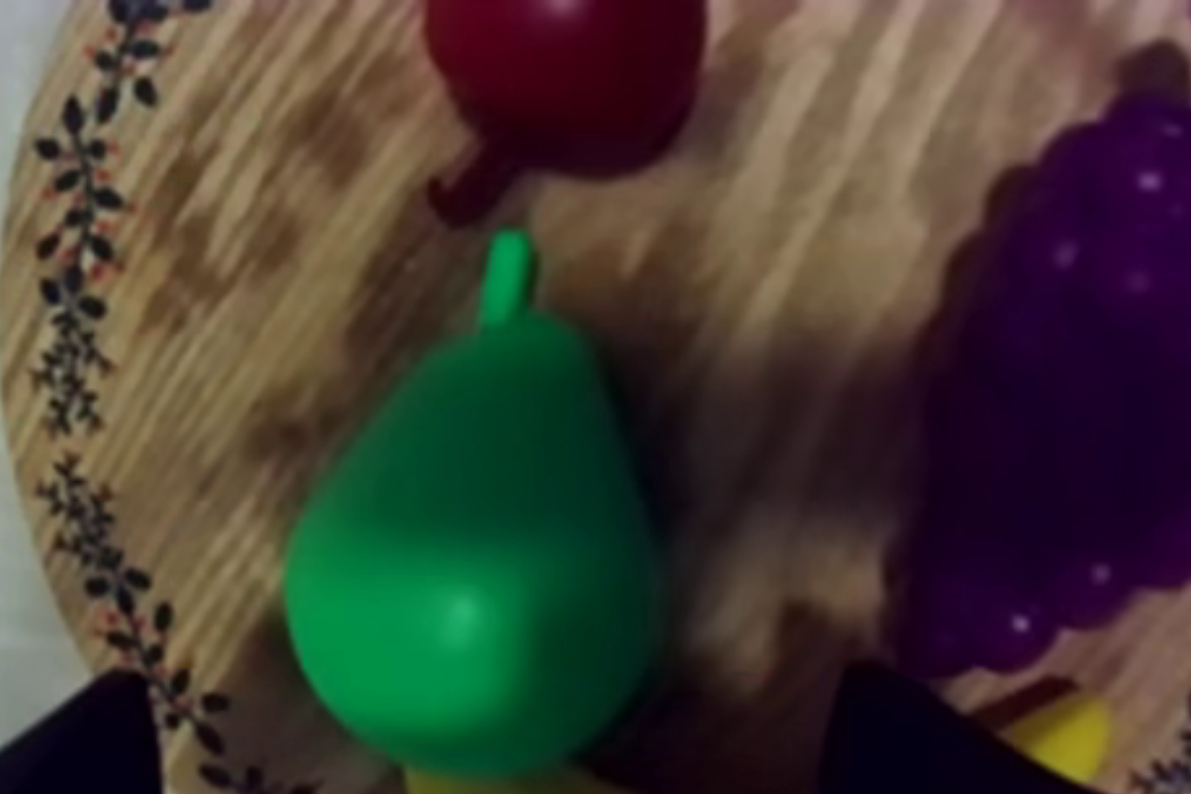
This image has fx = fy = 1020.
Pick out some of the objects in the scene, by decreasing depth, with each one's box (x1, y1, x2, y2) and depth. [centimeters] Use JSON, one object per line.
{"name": "green toy pear", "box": [285, 232, 661, 778], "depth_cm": 16.1}
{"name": "red toy cherry", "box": [426, 0, 708, 225], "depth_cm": 15.7}

